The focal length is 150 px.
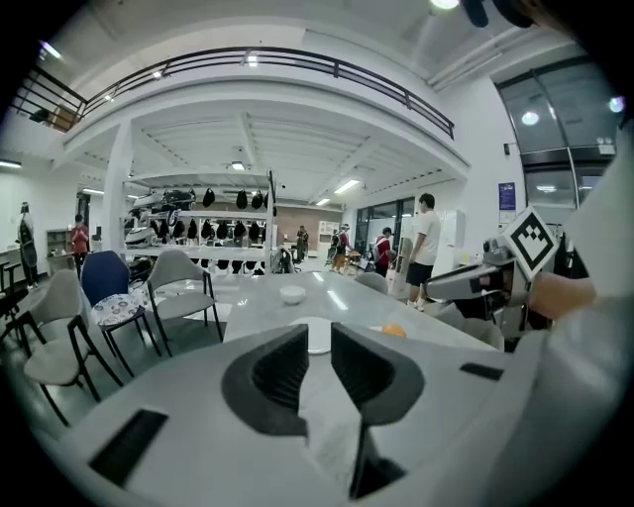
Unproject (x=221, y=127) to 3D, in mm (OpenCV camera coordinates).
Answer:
(-1531, -1989, 1703)

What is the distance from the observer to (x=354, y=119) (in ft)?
4.48

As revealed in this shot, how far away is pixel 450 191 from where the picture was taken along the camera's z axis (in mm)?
2438

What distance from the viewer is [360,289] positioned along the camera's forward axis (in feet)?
2.54

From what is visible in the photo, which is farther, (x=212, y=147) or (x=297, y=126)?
(x=212, y=147)

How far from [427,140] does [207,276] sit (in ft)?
10.61

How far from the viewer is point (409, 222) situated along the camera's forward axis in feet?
10.21

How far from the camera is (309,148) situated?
8.268ft

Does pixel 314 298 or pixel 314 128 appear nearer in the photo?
pixel 314 298

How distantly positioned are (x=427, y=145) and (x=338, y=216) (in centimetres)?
423.0

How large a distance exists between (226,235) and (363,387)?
2206 millimetres

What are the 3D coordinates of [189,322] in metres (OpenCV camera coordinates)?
(-1.426, 0.782, 1.267)

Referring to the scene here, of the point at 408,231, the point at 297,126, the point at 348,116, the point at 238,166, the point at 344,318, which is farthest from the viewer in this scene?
the point at 408,231

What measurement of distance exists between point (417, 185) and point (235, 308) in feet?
14.25

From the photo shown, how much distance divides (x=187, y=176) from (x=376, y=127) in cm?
227.9

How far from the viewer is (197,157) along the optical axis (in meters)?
2.50

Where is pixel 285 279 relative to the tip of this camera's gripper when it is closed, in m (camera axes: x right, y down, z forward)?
(-0.200, 0.112, 0.763)

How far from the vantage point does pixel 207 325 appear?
1.30 meters

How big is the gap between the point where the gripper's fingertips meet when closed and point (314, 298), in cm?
55.1

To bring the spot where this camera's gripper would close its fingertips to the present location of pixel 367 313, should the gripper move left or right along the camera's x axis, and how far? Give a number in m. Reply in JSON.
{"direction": "right", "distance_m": 0.177}

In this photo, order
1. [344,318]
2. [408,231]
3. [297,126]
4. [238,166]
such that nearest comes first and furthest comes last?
1. [344,318]
2. [297,126]
3. [238,166]
4. [408,231]

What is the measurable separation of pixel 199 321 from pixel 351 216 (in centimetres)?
541.8

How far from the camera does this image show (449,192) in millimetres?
2460

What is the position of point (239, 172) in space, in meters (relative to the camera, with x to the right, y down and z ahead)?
(-0.776, -0.786, 1.274)

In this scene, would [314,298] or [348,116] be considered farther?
[348,116]

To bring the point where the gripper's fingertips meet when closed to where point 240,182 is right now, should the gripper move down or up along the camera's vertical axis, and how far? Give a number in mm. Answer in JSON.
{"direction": "up", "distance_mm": 934}

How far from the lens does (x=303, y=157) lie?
114.83 inches
